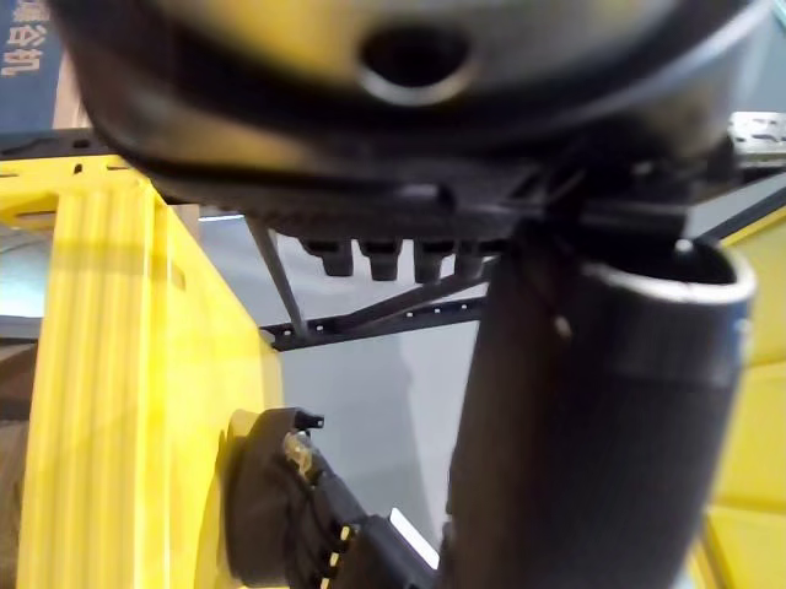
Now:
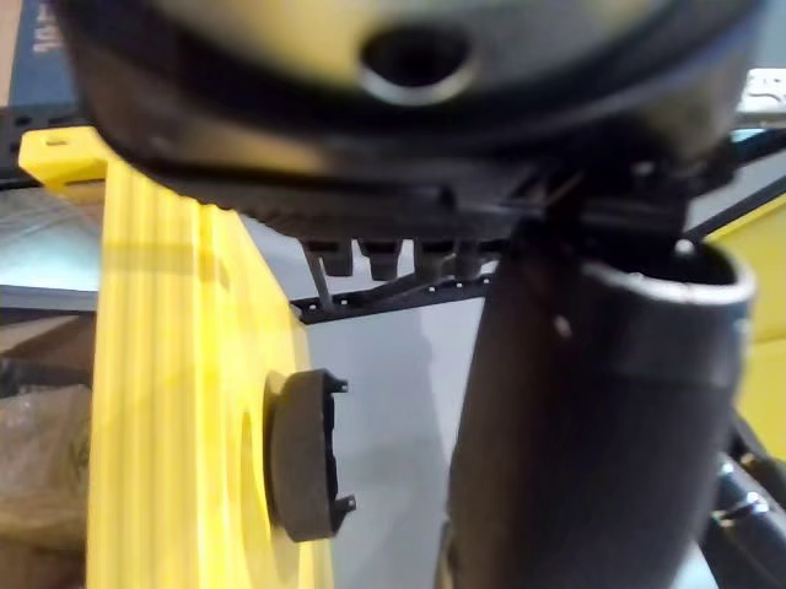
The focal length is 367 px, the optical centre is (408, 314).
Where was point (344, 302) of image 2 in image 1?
[320, 328]
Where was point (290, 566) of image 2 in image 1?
out of view
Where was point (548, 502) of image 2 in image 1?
on the gripper
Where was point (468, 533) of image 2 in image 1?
on the gripper
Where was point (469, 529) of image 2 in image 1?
on the gripper
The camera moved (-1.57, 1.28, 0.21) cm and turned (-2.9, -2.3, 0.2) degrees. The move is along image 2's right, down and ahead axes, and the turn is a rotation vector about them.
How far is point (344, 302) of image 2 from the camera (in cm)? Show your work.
In image 1: (320, 328)
Lens distortion: small
Corrected for the turn = (320, 328) rotated by (2.9, 2.3, -0.2) degrees = (336, 310)
Shift in x = 336 - 344 = -8 px, too small to triangulate
Depth by eye ~ 65.7 cm
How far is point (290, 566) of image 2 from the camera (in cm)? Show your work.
In image 1: out of view, so can't triangulate
Depth by eye ~ 30.8 cm
